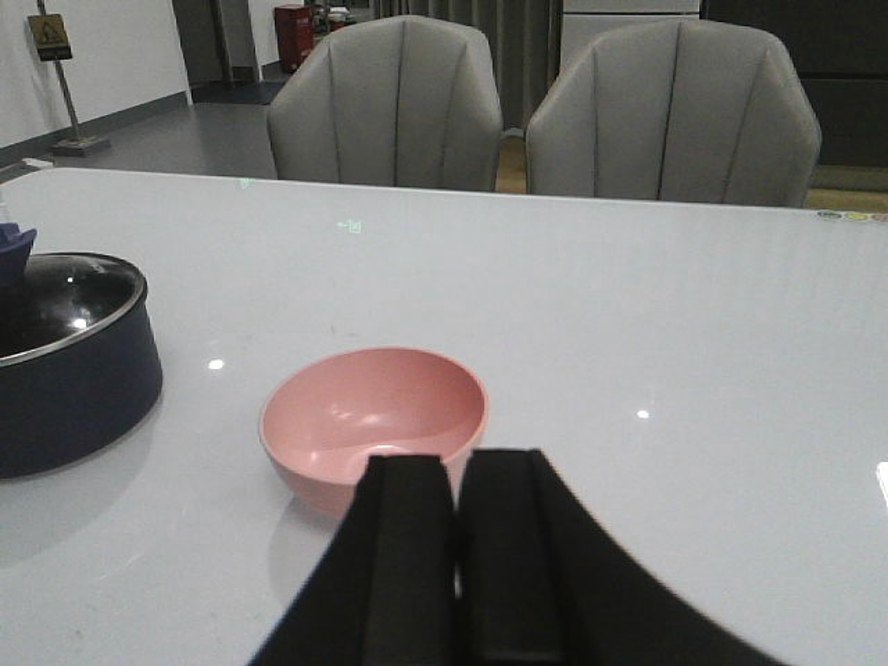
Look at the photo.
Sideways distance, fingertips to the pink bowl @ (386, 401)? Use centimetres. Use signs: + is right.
-4.1

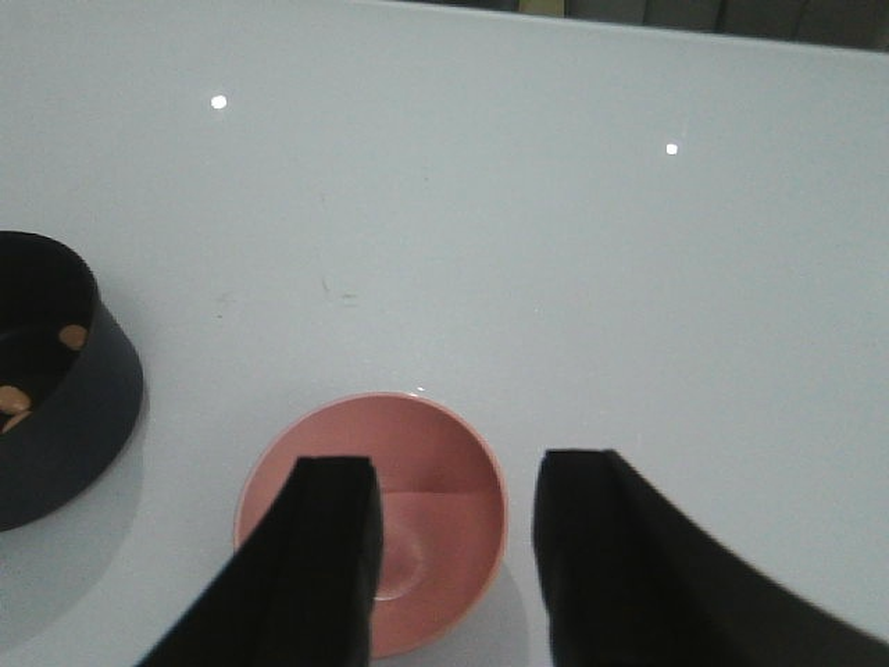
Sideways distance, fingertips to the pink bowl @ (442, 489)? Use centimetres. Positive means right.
-0.3

